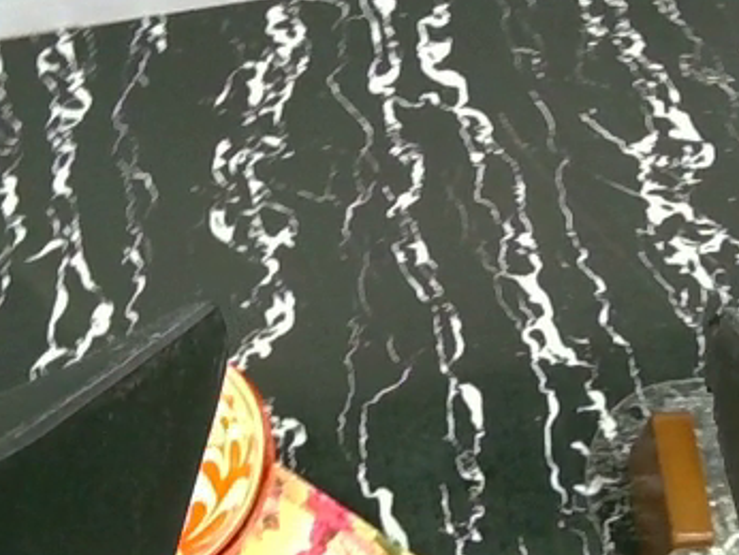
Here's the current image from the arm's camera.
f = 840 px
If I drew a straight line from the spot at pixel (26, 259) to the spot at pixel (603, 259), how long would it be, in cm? Roughly 35.6 centimetres.
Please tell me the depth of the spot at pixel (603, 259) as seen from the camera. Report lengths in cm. It's about 50.1 centimetres away.
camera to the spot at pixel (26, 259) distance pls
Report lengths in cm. Around 54.3 centimetres.
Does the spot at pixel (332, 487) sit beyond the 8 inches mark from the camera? Yes.
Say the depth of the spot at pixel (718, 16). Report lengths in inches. Maybe 22.8 inches.
